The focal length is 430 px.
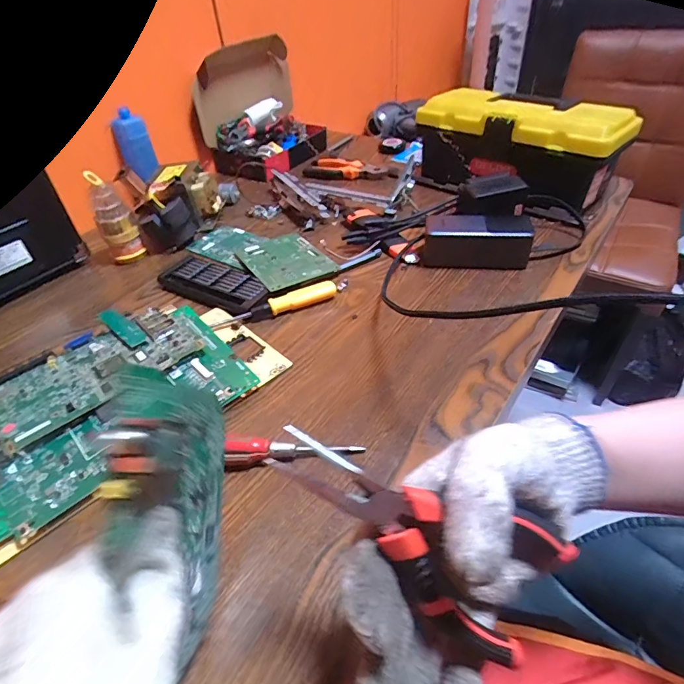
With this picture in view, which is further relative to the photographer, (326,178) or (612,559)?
(326,178)

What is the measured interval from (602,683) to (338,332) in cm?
37.6

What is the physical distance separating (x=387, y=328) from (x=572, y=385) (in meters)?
0.963

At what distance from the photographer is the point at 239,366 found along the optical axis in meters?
0.428

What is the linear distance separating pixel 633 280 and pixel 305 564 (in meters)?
1.026

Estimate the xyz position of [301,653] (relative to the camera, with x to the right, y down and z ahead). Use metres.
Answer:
(-0.024, 0.188, 0.261)

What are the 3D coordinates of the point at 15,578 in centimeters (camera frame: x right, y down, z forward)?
(-22.6, 16.3, 29.8)

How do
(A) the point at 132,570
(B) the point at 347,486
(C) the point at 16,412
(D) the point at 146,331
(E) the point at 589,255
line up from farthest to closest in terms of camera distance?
(E) the point at 589,255 → (D) the point at 146,331 → (C) the point at 16,412 → (B) the point at 347,486 → (A) the point at 132,570

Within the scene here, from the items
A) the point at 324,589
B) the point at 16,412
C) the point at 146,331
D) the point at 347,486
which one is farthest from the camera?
the point at 146,331

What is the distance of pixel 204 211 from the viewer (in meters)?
0.653

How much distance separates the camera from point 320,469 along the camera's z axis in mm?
352

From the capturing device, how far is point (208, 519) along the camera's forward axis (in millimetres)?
272

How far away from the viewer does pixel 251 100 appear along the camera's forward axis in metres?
0.823

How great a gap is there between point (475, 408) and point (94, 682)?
0.324 meters

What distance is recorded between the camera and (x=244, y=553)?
0.307 metres

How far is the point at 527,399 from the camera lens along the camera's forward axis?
1204 millimetres

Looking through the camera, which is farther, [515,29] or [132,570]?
[515,29]

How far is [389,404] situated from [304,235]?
0.322 m

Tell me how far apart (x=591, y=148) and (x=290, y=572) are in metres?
0.569

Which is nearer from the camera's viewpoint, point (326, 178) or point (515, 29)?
point (326, 178)

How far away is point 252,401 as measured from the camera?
1.343 ft

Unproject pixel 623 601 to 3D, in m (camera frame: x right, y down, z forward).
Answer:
(0.322, 0.296, 0.496)

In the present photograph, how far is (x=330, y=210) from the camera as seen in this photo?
672mm
